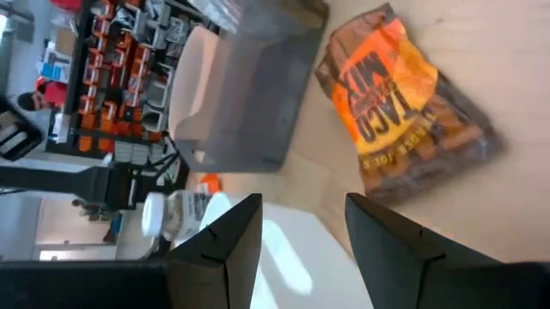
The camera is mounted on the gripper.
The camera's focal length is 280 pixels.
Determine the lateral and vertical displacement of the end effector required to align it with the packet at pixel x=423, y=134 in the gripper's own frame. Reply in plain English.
Adjust 6.8 centimetres right and 1.5 centimetres up.
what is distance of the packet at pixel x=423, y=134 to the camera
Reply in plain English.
Somewhere near 14.7 centimetres.
